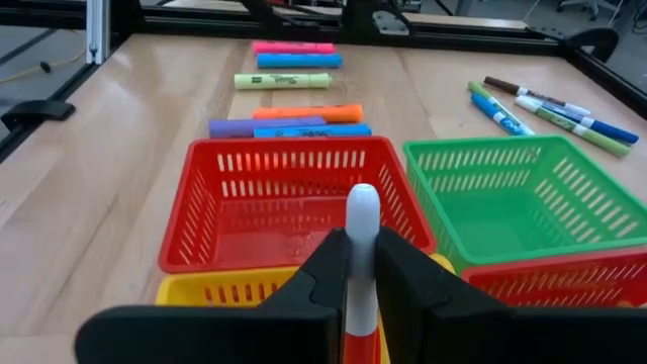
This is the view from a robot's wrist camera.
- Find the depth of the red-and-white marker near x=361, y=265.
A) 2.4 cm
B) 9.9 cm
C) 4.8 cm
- B)
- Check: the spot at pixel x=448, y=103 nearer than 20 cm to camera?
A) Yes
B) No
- B)
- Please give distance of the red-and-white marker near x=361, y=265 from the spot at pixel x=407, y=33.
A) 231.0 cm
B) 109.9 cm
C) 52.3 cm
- C)
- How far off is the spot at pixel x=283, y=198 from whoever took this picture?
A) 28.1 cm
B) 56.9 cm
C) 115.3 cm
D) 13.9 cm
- A)
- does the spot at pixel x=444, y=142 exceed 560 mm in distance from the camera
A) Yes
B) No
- B)
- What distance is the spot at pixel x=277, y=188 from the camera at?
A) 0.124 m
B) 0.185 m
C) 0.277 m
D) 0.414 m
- C)
